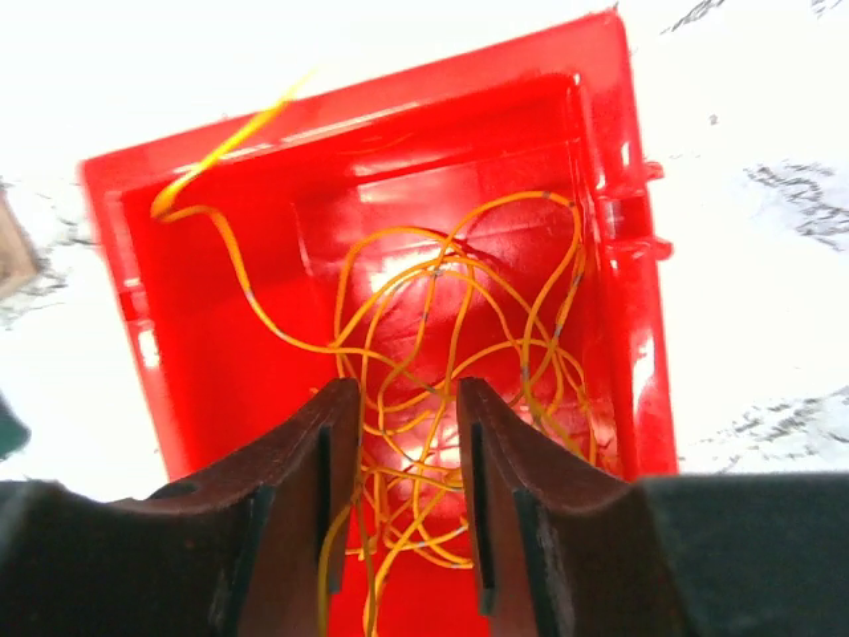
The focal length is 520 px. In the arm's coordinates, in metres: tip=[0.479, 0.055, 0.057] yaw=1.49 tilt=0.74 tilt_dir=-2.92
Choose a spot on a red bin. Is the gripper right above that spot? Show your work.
Red bin: at (120, 239)
Where the gripper would land: (440, 357)
Gap right in the image ≈ -0.055 m
Gap up in the image ≈ 0.044 m
Image right, in the arm's axes = (cos(yaw), sin(yaw)) = (cos(1.49), sin(1.49)) = (0.081, 0.997)
Image up, in the arm's axes = (-sin(yaw), cos(yaw)) = (-0.997, 0.081)
Move = gap right · image right + gap up · image up = -0.055 · (0.081, 0.997) + 0.044 · (-0.997, 0.081) = (-0.048, -0.051) m
Target = tip + move = (0.479, 0.055) + (-0.048, -0.051) = (0.431, 0.004) m
Length of the move = √((-0.048)² + (-0.051)²) = 0.070 m
Lined up (within 0.02 m)? 0.070 ≥ 0.02, so no
